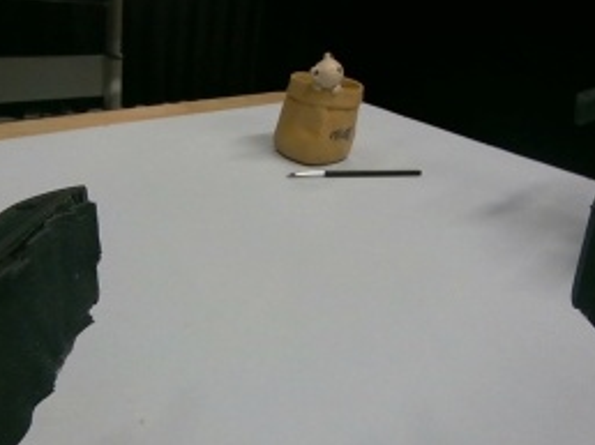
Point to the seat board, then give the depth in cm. I don't see the seat board anywhere in the frame.
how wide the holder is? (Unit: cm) A gripper closing on the holder needs an opening of about 7.3 cm.
